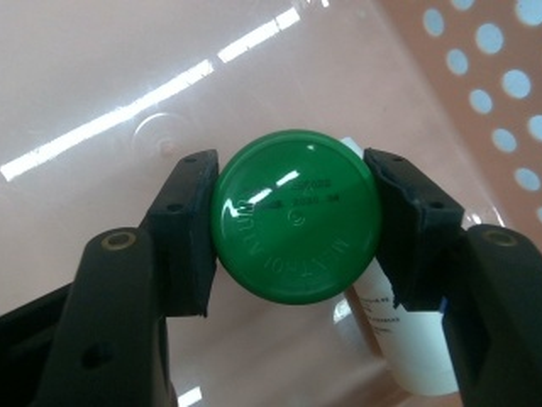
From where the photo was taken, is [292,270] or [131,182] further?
[131,182]

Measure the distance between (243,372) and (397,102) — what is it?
0.383 feet

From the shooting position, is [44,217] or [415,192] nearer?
[415,192]

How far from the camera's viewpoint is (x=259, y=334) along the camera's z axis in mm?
137

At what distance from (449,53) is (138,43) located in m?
0.110

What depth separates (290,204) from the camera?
89 mm

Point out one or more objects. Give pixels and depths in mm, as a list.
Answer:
- round green cap [297,217]: 89 mm
- bottle [410,338]: 107 mm

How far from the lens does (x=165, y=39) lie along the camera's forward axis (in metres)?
0.135

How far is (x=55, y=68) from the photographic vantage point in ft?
0.433

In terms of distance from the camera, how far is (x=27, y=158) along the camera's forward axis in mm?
131

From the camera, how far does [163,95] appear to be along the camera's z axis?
0.135m

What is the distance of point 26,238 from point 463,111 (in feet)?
0.538

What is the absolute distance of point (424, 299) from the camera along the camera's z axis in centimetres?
8.3

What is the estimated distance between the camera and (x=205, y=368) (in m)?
0.135

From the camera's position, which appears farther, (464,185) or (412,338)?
(464,185)

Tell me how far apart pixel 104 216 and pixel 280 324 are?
0.076 metres

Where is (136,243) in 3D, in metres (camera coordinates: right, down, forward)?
(-0.027, 0.008, 0.075)

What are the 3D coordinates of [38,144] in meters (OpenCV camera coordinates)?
(-0.084, -0.021, 0.131)
